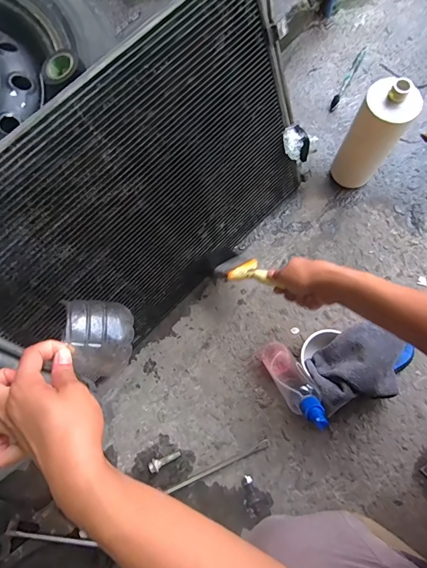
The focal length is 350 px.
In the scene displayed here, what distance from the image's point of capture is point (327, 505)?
0.553 meters

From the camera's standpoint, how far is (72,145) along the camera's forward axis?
1.300 ft

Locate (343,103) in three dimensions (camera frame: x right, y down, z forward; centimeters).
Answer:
(27.7, -38.5, 75.3)

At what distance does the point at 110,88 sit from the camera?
0.389 metres

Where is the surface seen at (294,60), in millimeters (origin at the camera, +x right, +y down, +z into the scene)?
(181, -499, 785)

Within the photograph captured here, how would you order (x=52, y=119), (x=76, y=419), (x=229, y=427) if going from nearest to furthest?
(x=76, y=419) < (x=52, y=119) < (x=229, y=427)

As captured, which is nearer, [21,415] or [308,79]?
[21,415]

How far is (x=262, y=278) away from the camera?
0.541m

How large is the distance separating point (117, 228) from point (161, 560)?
1.252 ft

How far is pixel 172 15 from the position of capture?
39.0 cm

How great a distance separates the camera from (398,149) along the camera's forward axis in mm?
719

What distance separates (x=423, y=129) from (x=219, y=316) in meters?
0.571

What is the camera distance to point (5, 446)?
0.303 meters

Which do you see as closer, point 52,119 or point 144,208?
point 52,119

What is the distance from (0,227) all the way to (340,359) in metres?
0.500

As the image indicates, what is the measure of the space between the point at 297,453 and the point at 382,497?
0.466 ft

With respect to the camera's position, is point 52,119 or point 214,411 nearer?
point 52,119

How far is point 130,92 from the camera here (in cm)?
40.5

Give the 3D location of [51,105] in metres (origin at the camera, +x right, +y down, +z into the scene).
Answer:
(-0.168, -0.185, 0.366)

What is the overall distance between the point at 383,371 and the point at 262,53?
484 millimetres

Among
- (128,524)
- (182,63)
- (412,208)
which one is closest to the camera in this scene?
(128,524)

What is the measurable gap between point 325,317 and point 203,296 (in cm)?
22.6

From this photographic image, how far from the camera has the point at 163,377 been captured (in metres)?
0.627
